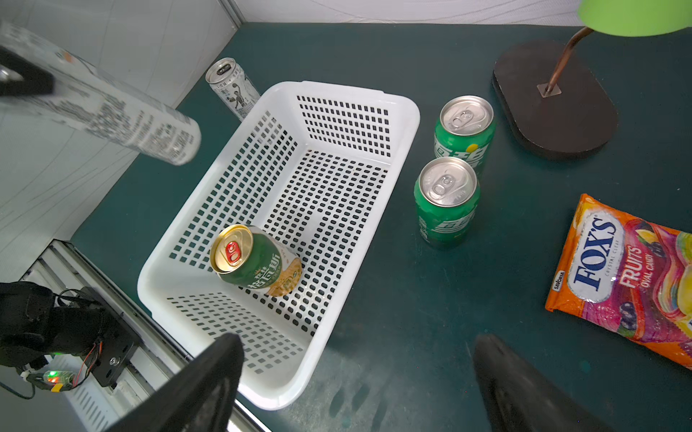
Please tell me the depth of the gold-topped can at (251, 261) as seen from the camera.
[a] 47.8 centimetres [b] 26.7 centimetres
[b]

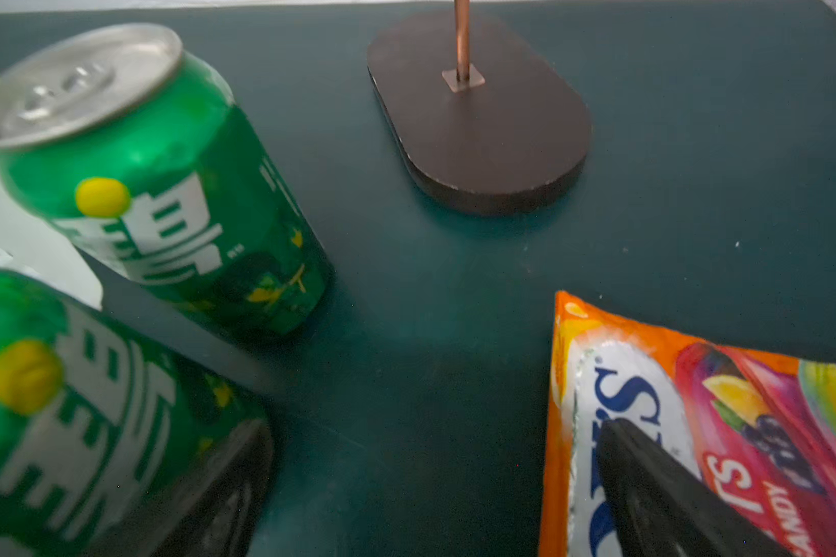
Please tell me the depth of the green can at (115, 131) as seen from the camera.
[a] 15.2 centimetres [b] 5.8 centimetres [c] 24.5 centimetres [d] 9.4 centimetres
[d]

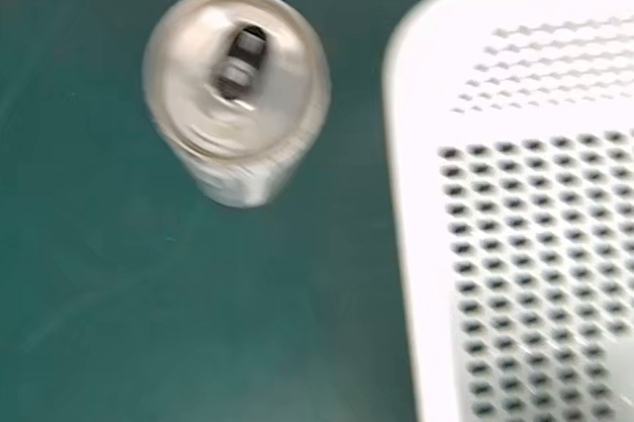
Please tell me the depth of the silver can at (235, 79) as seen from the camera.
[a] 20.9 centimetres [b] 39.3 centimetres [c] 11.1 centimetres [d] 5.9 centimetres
[a]

